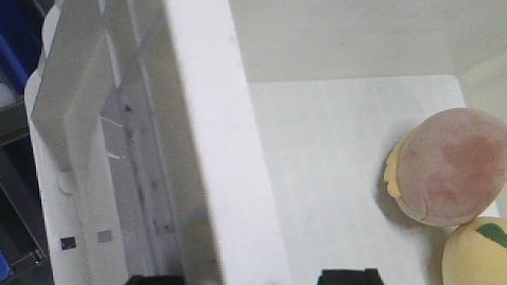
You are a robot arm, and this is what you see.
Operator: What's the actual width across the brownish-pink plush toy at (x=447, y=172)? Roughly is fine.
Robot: Roughly 9 centimetres.
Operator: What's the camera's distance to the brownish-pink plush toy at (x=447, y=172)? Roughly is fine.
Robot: Roughly 35 centimetres.
